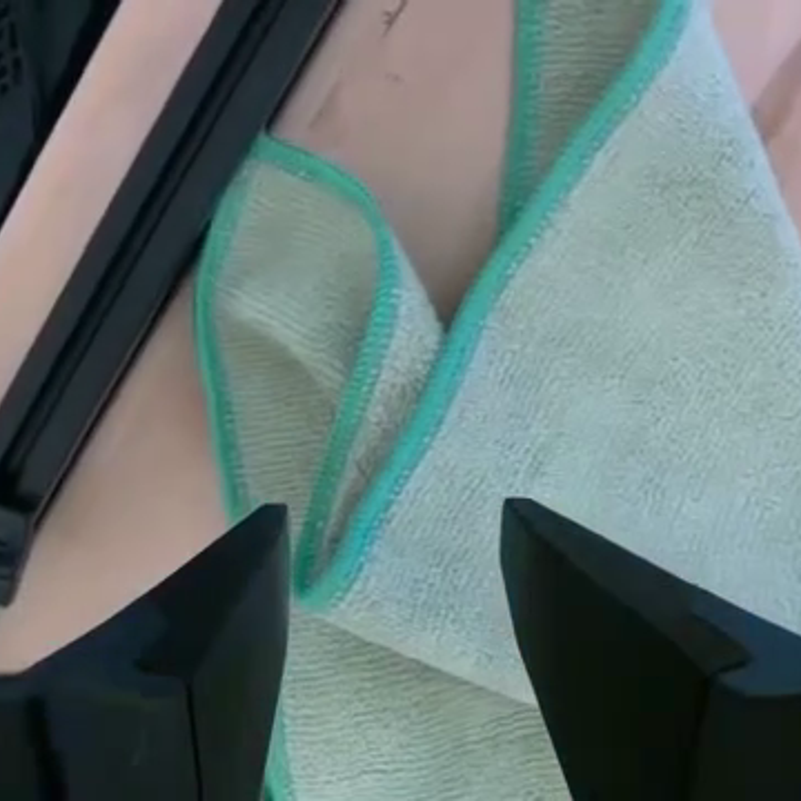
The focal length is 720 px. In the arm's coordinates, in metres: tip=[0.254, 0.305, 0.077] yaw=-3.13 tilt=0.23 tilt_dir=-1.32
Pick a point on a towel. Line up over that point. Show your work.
Towel: pixel (633, 392)
Going straight down, the gripper lands at: (385, 472)
Offset right in the picture ≈ 0.055 m
Offset up in the picture ≈ 0.015 m
Picture right, in the arm's axes = (cos(yaw), sin(yaw)) = (cos(-3.13), sin(-3.13)) = (-1.000, -0.012)
Picture up, in the arm's axes = (-sin(yaw), cos(yaw)) = (0.012, -1.000)
Move = offset right × picture right + offset up × picture up = 0.055 × (-1.000, -0.012) + 0.015 × (0.012, -1.000) = (-0.055, -0.016) m
Target = tip + move = (0.254, 0.305) + (-0.055, -0.016) = (0.199, 0.289) m
Distance to move = √((-0.055)² + (-0.016)²) = 0.057 m
Lined up to begin with (within 0.02 m)? 0.057 ≥ 0.02, so no
